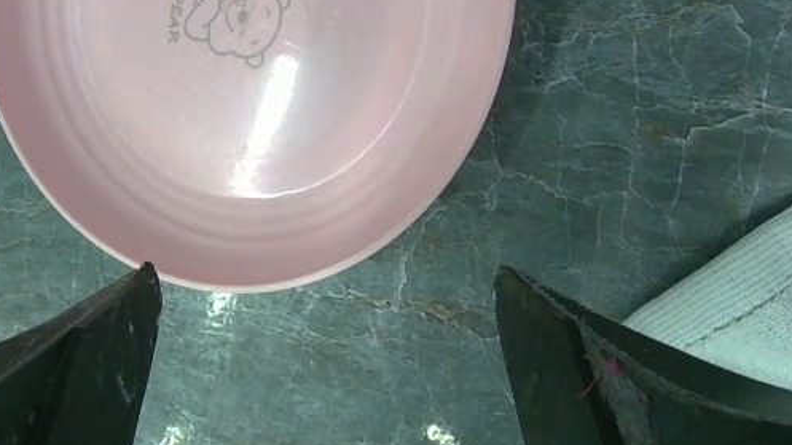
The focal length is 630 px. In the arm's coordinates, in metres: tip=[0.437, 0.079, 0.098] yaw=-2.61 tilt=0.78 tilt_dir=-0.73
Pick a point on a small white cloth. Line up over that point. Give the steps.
Small white cloth: pixel (760, 313)
Going straight down, the gripper lands at: (378, 241)
Gap right in the picture ≈ 0.114 m
Gap up in the picture ≈ -0.021 m
Picture right, in the arm's axes = (cos(yaw), sin(yaw)) = (cos(-2.61), sin(-2.61)) = (-0.862, -0.507)
Picture up, in the arm's axes = (-sin(yaw), cos(yaw)) = (0.507, -0.862)
Move = gap right * picture right + gap up * picture up = 0.114 * (-0.862, -0.507) + (-0.021) * (0.507, -0.862) = (-0.109, -0.040) m
New position = tip + move = (0.437, 0.079) + (-0.109, -0.040) = (0.328, 0.039) m
Distance to move = sqrt((-0.109)^2 + (-0.040)^2) = 0.116 m
Lined up to begin with (within 0.02 m)? 0.116 >= 0.02, so no
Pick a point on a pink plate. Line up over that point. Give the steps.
Pink plate: pixel (244, 15)
Going straight down, the gripper lands at: (378, 241)
Gap right in the picture ≈ -0.055 m
Gap up in the picture ≈ 0.076 m
Picture right, in the arm's axes = (cos(yaw), sin(yaw)) = (cos(-2.61), sin(-2.61)) = (-0.862, -0.507)
Picture up, in the arm's axes = (-sin(yaw), cos(yaw)) = (0.507, -0.862)
Move = gap right * picture right + gap up * picture up = -0.055 * (-0.862, -0.507) + 0.076 * (0.507, -0.862) = (0.086, -0.038) m
New position = tip + move = (0.437, 0.079) + (0.086, -0.038) = (0.523, 0.041) m
Distance to move = sqrt(0.086^2 + (-0.038)^2) = 0.094 m
Lined up to begin with (within 0.02 m)? 0.094 >= 0.02, so no
